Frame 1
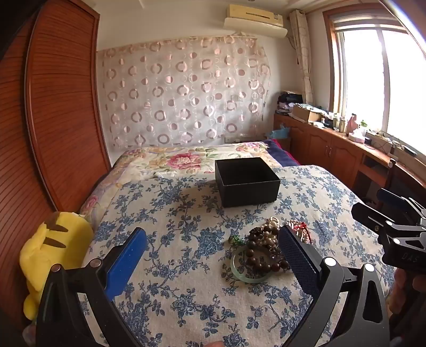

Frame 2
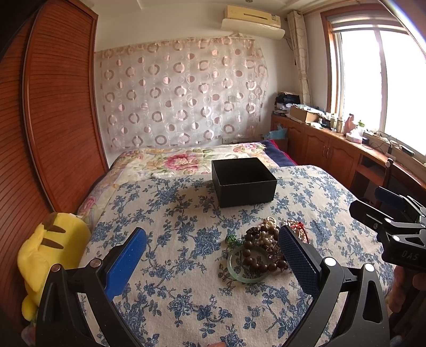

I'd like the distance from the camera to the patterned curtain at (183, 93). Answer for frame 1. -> In camera coordinates, the patterned curtain at (183, 93) has a depth of 6.1ft.
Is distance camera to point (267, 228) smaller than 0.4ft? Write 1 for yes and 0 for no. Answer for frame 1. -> 0
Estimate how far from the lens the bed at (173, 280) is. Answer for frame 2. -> From where the picture was taken, the bed at (173, 280) is about 0.7ft away.
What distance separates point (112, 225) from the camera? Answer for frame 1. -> Point (112, 225) lies at roughly 1.0ft from the camera.
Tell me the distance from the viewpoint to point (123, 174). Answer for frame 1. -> The range from the camera to point (123, 174) is 3.3ft.
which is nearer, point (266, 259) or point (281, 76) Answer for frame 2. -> Depth-wise, of point (266, 259) and point (281, 76), the nearer is point (266, 259).
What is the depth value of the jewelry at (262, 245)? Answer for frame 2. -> The camera's distance to the jewelry at (262, 245) comes out to 0.8ft.
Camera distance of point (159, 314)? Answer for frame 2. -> The z-distance from the camera to point (159, 314) is 0.5ft.
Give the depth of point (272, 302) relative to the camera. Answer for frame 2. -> By my estimate, point (272, 302) is 0.6ft from the camera.
